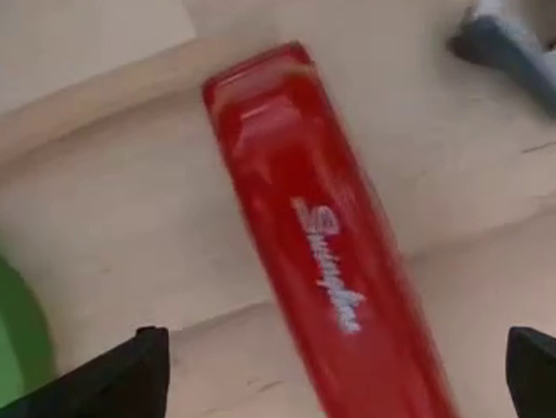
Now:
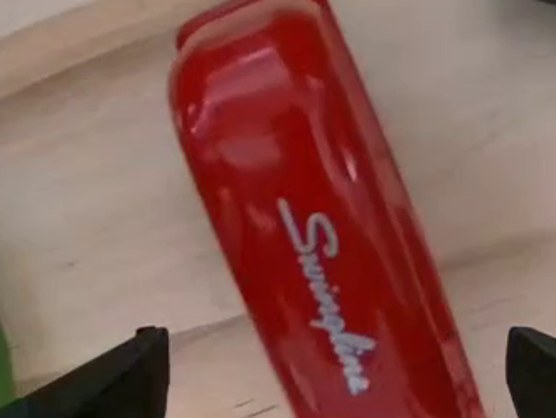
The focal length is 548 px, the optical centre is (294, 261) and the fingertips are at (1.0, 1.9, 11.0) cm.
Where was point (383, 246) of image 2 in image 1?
[365, 231]
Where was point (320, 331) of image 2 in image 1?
[324, 287]
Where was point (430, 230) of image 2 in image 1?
[398, 232]
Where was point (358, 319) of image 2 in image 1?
[352, 281]
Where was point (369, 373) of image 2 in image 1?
[361, 319]
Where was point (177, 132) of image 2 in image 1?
[220, 156]
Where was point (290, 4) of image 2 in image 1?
[295, 68]
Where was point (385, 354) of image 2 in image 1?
[373, 309]
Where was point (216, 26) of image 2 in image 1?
[244, 82]
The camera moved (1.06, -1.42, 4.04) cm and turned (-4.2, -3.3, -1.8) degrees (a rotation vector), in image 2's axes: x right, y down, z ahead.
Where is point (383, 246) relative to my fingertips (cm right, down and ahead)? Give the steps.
Match in image 1: (365, 231)
Lens distortion: small
Without the rotation = (365, 231) rotated by (4.2, 3.3, 1.8) degrees = (400, 193)
Parallax in y = 193 - 246 = -53 px
Pixels from centre = 193 - 261 = -68 px
Depth = (focal length × move down - pixels from centre × move ahead) / parallax = (548 × (-1.42) - (-68) × 4.04) / (-53) = (-778.16 - (-274.72)) / (-53) = -503.44 / (-53) = 9.5 cm
Right of the camera = (x - centre x) × depth / focal length = (383 - 294) × 9.5 / 548 = 1.5 cm
Down from the camera = (y - centre y) × depth / focal length = (246 - 261) × 9.5 / 548 = -0.3 cm
Offset = (right, down, depth) - fingertips = (1.5, -0.3, 9.5) - (1.0, 1.9, 11.0) = (0.5, -2.2, -1.5) cm
Between the fingers? no
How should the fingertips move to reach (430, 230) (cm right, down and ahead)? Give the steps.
Match in image 1: (398, 232)
Lens distortion: small
Without the rotation = (398, 232) rotated by (4.2, 3.3, 1.8) degrees = (433, 195)
Parallax in y = 195 - 230 = -35 px
Pixels from centre = 195 - 261 = -66 px
Depth = (focal length × move down - pixels from centre × move ahead) / parallax = (548 × (-1.42) - (-66) × 4.04) / (-35) = (-778.16 - (-266.64)) / (-35) = -511.52 / (-35) = 14.6 cm
Right of the camera = (x - centre x) × depth / focal length = (430 - 294) × 14.6 / 548 = 3.6 cm
Down from the camera = (y - centre y) × depth / focal length = (230 - 261) × 14.6 / 548 = -0.8 cm
Offset = (right, down, depth) - fingertips = (3.6, -0.8, 14.6) - (1.0, 1.9, 11.0) = (2.6, -2.7, 3.6) cm
Between the fingers? no
